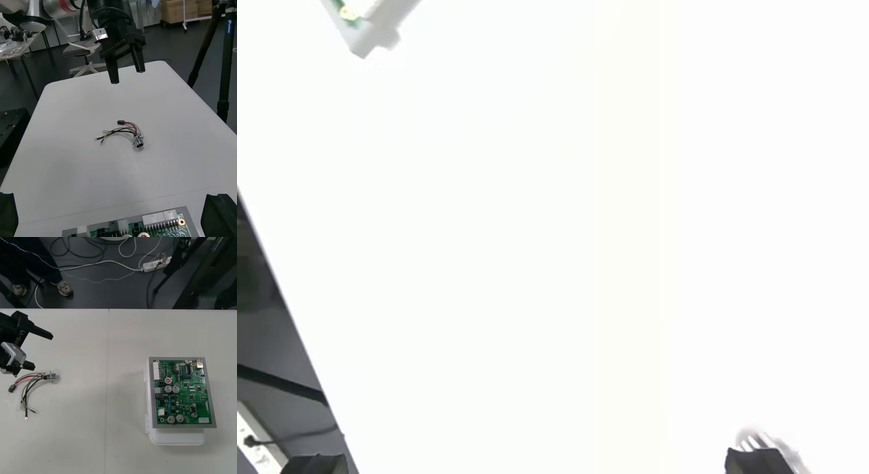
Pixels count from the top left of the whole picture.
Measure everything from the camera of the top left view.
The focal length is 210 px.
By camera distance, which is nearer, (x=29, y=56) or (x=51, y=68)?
(x=51, y=68)

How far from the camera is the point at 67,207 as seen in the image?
0.551m

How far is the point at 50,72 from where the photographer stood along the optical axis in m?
3.525

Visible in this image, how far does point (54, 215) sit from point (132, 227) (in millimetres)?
292

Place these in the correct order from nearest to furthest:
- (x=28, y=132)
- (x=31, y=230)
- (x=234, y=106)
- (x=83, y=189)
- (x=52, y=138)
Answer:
(x=31, y=230)
(x=83, y=189)
(x=52, y=138)
(x=28, y=132)
(x=234, y=106)

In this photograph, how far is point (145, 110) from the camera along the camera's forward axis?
843 mm

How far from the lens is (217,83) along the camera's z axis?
2426 millimetres

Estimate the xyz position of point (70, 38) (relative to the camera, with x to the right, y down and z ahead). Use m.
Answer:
(-0.620, -1.047, 2.636)

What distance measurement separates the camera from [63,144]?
75.5 centimetres

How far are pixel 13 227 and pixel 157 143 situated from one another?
61.2 centimetres

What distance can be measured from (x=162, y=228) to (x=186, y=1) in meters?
4.778

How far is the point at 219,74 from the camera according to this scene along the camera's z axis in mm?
2571

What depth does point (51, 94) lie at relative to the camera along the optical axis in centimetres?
110.3

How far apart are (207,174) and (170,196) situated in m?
0.118

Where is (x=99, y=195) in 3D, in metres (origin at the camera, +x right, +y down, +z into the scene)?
(-0.049, 0.199, 0.566)

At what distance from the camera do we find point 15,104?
8.869 feet

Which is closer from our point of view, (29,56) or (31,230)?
(31,230)
